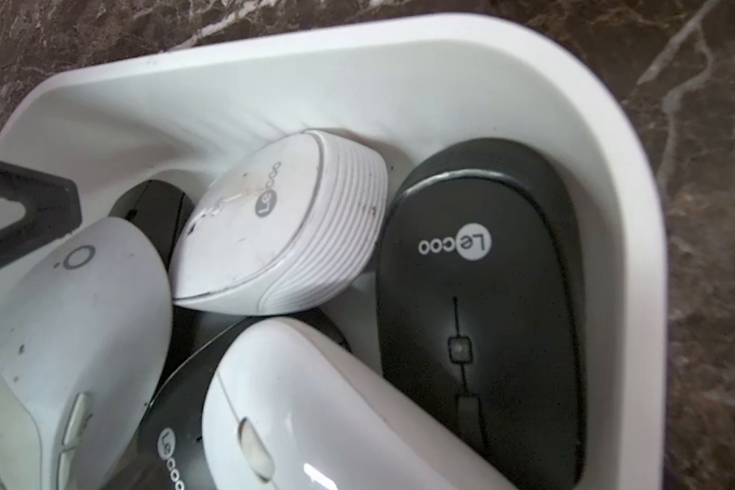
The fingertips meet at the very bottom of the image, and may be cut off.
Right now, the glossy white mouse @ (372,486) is 0.004 m from the gripper tips.
